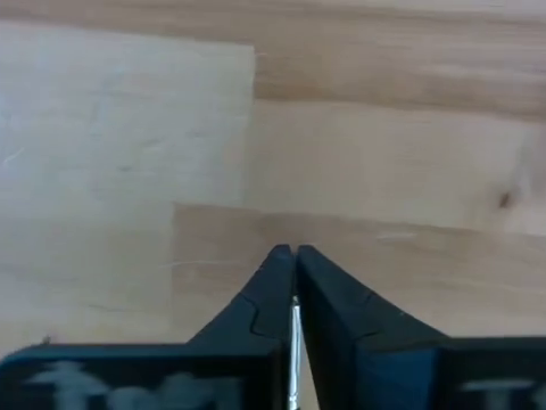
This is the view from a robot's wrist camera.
**Question:** How far off is the spot at pixel (190, 179) from whoever took this picture, in cm? No need to be exact. Answer in a sentence.
**Answer:** The depth is 11 cm.

**Question:** does the spot at pixel (418, 324) sit further than 10 cm away from the lens
Return a boolean.
**Answer:** false

**Question:** Let me know the depth of the spot at pixel (143, 33). Use cm. No need to be exact. Tell me briefly.
**Answer:** 9 cm.

**Question:** Please verify whether the lens is less than 5.2 cm from the spot at pixel (255, 23). Return a boolean.
**Answer:** false

**Question:** i need the depth for the spot at pixel (113, 180)
Use cm. No need to be exact. Tell me briefly.
**Answer:** 11 cm from the camera.

**Question:** For this image, is the spot at pixel (29, 173) less than 6 cm away from the camera? Return a boolean.
**Answer:** false

